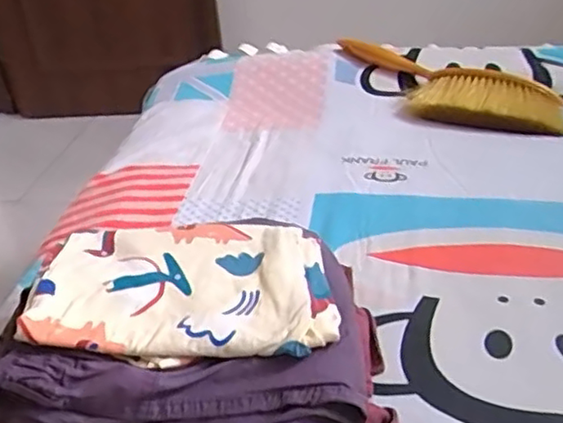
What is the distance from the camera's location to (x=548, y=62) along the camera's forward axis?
1054 mm

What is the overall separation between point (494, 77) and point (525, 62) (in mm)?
116

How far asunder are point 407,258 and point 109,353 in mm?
363

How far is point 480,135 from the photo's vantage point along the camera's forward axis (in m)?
0.934

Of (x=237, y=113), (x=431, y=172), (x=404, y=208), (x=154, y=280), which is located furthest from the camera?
(x=237, y=113)

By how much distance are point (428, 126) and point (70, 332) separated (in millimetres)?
662

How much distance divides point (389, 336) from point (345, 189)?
10.84 inches

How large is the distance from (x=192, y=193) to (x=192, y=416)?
438 millimetres

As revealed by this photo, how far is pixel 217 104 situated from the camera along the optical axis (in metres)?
1.055

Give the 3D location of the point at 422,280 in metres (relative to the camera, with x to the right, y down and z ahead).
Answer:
(0.151, 0.074, 0.673)

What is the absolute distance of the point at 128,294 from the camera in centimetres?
49.3

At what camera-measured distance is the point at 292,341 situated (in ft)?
1.488

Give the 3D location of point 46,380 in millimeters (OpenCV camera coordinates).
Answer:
(-162, 117, 442)

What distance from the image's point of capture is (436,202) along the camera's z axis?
0.784 m

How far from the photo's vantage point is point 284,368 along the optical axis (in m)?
0.453

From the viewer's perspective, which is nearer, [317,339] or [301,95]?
[317,339]

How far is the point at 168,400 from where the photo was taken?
0.447 metres

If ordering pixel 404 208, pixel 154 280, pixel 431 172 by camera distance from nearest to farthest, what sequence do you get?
pixel 154 280 → pixel 404 208 → pixel 431 172

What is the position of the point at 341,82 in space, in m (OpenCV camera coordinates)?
(0.102, -0.218, 1.063)

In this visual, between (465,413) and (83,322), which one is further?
(465,413)

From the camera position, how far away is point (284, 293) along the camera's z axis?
1.613ft

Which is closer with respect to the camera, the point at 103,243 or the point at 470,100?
the point at 103,243

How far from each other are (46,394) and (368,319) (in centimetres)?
28.8
